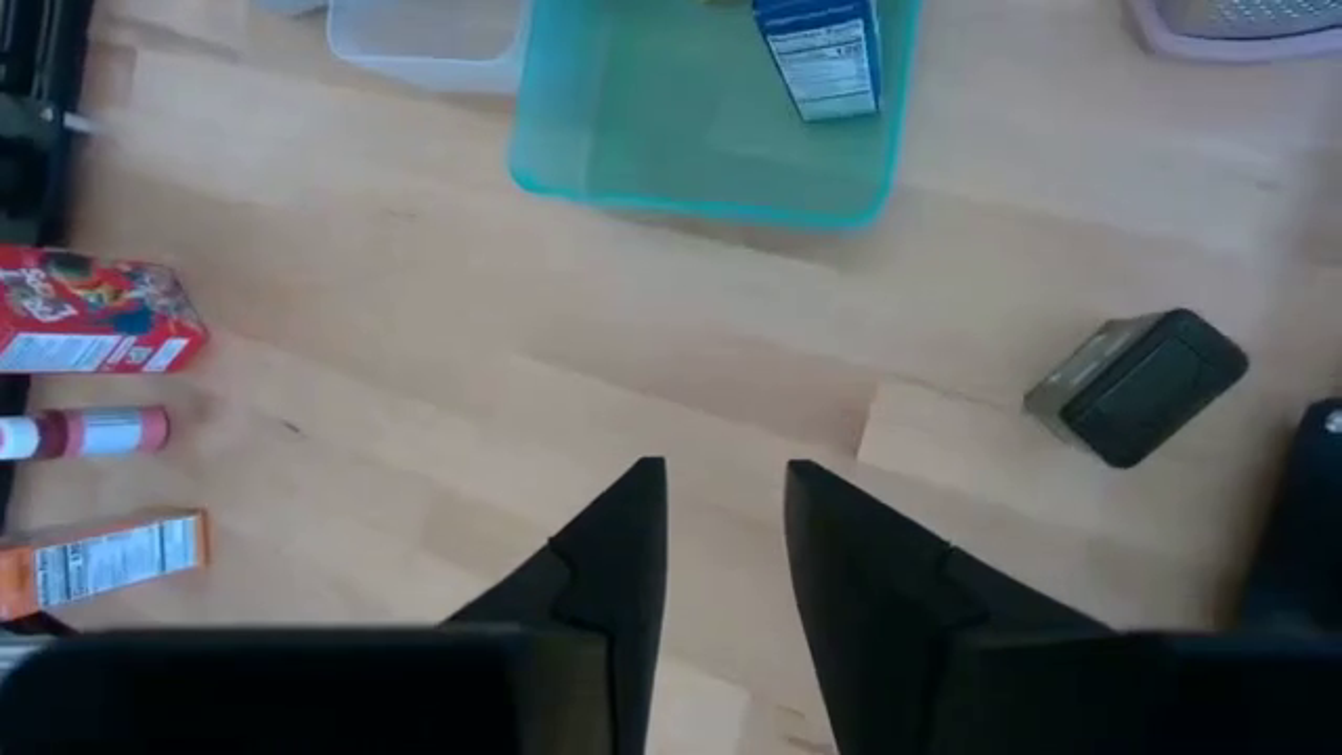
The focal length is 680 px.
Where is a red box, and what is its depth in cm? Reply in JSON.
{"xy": [99, 315], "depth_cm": 43.9}
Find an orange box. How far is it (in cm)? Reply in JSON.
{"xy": [72, 563], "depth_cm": 42.2}
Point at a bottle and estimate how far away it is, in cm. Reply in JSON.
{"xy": [57, 433], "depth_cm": 44.8}
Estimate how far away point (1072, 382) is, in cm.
27.2
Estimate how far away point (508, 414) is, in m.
0.419
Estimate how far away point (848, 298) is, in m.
0.352
